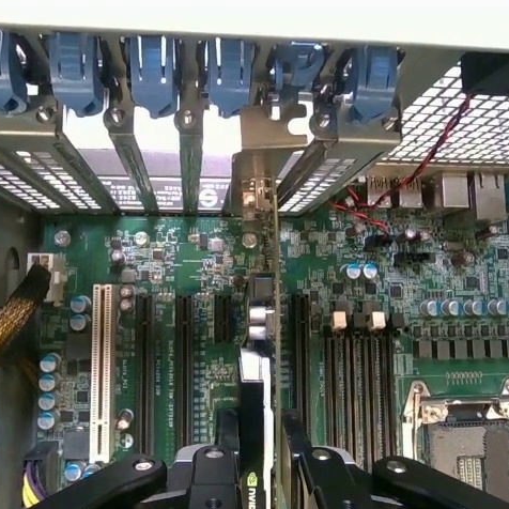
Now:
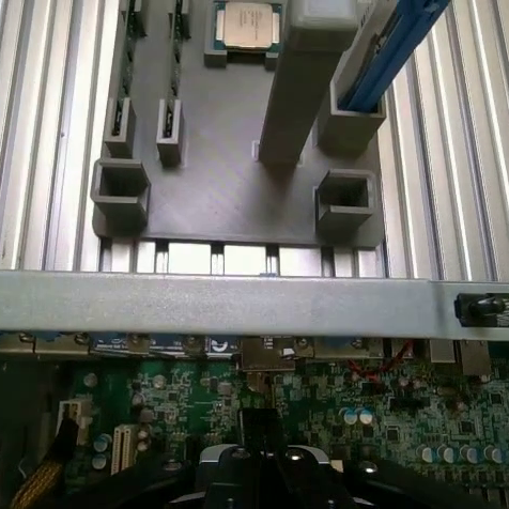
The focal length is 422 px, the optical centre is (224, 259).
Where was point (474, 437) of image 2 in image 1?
[478, 293]
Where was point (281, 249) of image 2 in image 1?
hidden
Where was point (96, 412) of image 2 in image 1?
[71, 272]
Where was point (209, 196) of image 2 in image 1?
hidden
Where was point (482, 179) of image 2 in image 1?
hidden
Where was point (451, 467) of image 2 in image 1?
[454, 322]
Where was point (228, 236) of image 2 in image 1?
hidden
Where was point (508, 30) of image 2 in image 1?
out of view
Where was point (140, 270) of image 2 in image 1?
hidden
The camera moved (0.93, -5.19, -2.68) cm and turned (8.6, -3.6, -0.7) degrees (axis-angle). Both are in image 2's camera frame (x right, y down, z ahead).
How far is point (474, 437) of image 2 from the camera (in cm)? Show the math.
Match in image 1: (478, 293)
Lens distortion: small
Corrected for the turn = (478, 293) rotated by (-8.6, 3.6, 0.7) degrees = (522, 364)
Disparity in y = 364 - 437 = -73 px
Pixels from centre = 364 - 259 = 105 px
Depth = (focal length · move down - pixels from centre · move ahead) / disparity = (422 · (-5.19) - 105 · (-2.68)) / (-73) = (-2190.18 - (-281.4)) / (-73) = -1908.78 / (-73) = 26.1 cm
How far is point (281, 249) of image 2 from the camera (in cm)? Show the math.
Match in image 1: hidden, so can't triangulate
Depth by eye ≈ 30.0 cm
